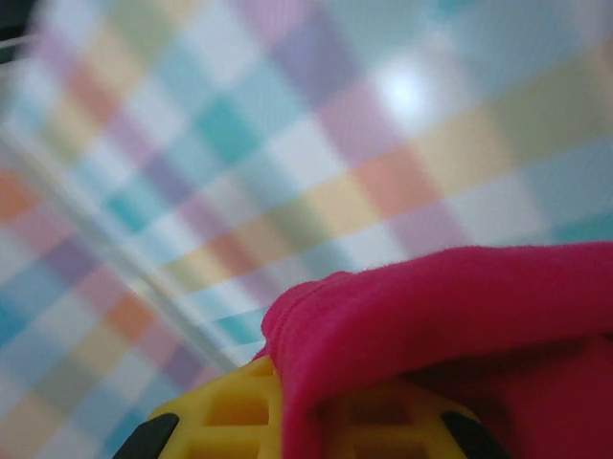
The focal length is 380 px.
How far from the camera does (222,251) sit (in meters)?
0.70

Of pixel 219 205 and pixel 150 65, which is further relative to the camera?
pixel 219 205

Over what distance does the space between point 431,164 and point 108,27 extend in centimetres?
46.4

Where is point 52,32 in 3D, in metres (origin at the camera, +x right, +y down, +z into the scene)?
(-0.367, -0.291, 0.547)

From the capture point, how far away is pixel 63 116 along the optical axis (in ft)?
2.13

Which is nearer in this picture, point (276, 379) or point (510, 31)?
point (276, 379)

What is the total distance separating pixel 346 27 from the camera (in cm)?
39.2

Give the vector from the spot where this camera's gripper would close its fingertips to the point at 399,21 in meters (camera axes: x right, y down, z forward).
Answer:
(0.096, -0.243, 0.278)

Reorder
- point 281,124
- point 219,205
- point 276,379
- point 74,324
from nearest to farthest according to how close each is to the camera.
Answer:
point 276,379
point 281,124
point 219,205
point 74,324

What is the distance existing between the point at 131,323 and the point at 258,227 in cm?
43.1

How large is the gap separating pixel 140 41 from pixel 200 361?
72.5cm

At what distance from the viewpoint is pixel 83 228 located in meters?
0.82

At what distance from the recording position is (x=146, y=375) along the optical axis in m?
0.83

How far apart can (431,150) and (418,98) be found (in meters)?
0.06

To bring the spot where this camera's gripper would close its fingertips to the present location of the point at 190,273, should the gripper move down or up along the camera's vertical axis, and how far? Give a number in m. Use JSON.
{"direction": "down", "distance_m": 0.054}

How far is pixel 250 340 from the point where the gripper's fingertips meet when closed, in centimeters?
81.3

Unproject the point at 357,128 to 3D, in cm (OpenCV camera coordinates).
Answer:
(6.7, -12.4, 45.6)

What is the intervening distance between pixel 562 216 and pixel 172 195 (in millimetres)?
579

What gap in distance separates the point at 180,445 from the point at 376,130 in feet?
1.43

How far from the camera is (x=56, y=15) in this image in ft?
1.72

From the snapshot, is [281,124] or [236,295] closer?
[281,124]

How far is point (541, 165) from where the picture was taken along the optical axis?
400 mm

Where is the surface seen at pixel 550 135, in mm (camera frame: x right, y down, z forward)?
(253, -97, 379)

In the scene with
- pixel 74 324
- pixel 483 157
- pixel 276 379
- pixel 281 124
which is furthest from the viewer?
pixel 74 324

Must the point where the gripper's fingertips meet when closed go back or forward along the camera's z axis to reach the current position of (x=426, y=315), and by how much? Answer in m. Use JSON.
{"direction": "back", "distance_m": 0.033}

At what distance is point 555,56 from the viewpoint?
13.37 inches

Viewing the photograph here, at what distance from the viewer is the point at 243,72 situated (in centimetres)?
46.9
